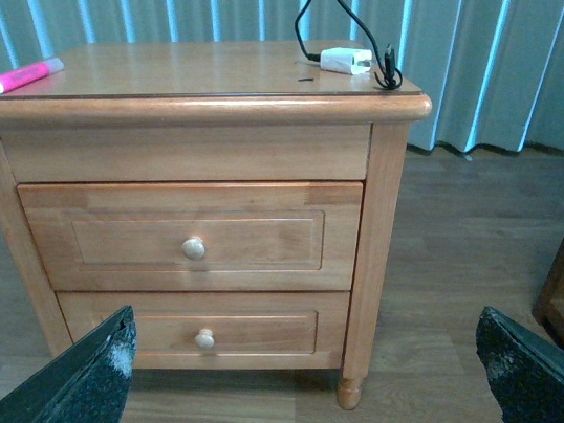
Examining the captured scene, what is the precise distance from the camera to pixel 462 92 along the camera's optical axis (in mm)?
1530

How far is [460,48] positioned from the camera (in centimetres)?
146.4

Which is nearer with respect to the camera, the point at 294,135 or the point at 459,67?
the point at 294,135

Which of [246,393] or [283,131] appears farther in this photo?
[246,393]

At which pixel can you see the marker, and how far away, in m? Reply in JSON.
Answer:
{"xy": [25, 76], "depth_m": 0.437}

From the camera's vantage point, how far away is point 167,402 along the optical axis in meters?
0.657

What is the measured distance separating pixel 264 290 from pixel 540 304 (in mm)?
616

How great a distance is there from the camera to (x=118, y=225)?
46.2cm

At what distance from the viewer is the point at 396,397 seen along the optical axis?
676 mm

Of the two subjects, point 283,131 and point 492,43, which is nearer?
point 283,131

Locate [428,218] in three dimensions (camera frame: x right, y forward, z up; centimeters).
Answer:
(40.3, 117.1, -1.9)

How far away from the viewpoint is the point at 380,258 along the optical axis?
0.496m

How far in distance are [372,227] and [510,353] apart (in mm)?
389

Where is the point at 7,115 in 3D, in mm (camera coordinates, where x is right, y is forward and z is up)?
(-262, 387, 92)

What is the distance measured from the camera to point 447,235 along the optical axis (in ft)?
3.619

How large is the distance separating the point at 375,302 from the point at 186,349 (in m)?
0.265

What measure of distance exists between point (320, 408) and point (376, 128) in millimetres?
465

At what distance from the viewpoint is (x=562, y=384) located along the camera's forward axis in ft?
0.245
